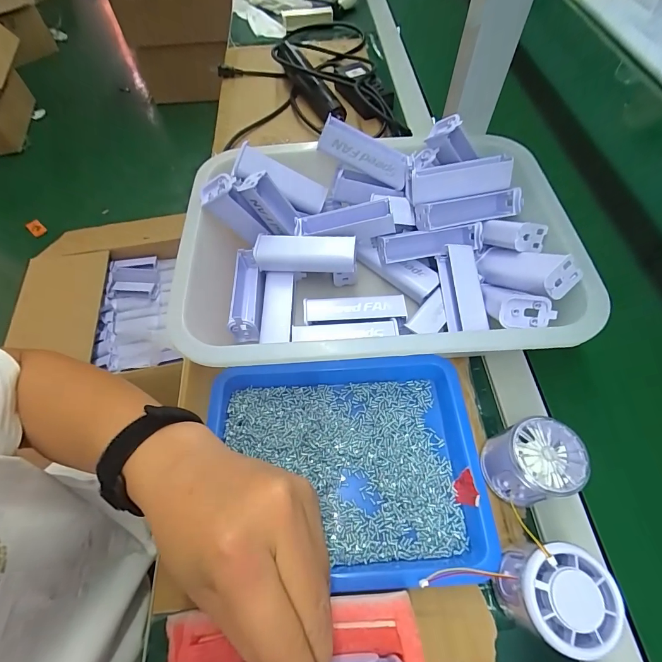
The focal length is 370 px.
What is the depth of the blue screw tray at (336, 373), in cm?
30.4
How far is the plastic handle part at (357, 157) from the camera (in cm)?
39.6
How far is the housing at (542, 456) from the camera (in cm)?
28.6
